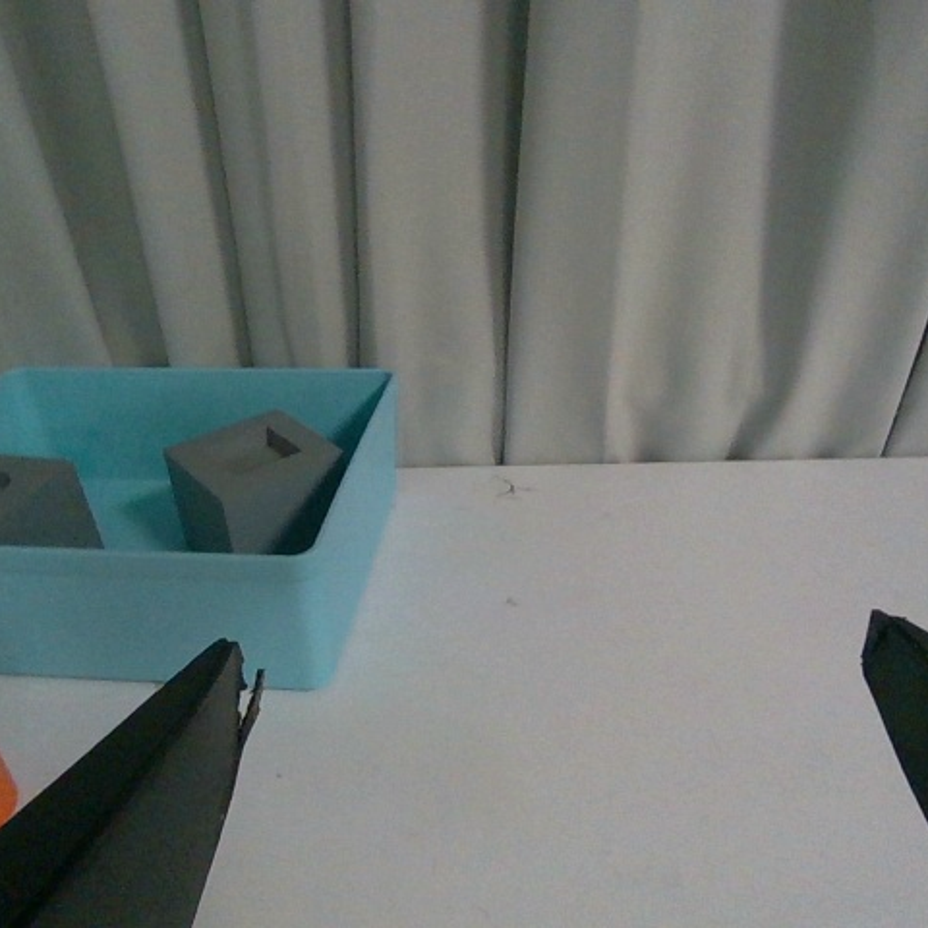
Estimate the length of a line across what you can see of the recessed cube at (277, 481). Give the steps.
Real span ≈ 10.9 cm
Edge pixels: (179, 506), (331, 468)
Span in the image = √((331 − 179)² + (506 − 468)²) = 157 px
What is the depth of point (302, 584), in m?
0.392
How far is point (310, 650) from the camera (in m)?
0.424
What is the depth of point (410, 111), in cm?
49.8
